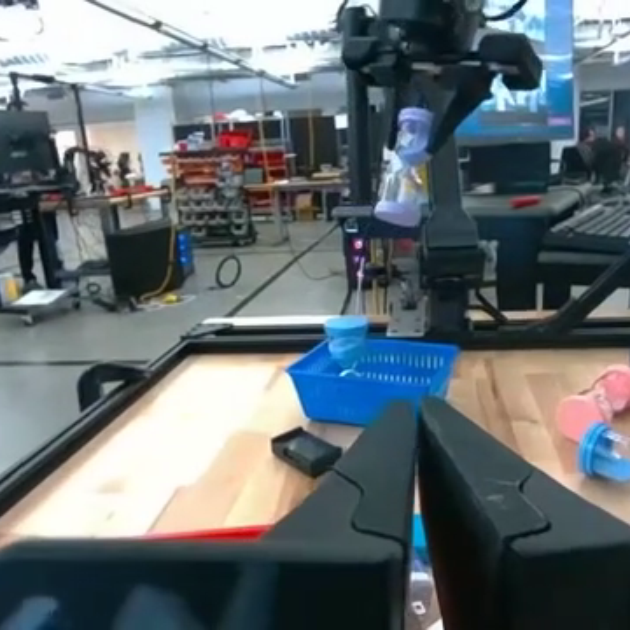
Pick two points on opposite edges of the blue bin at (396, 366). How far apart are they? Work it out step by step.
True size ≈ 15.4 cm
Opposite edges: (293, 382), (448, 382)
Apparent size = 448 - 293 = 155 px
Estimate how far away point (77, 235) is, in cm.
462.3
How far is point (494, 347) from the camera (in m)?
0.750
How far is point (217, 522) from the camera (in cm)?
42.7
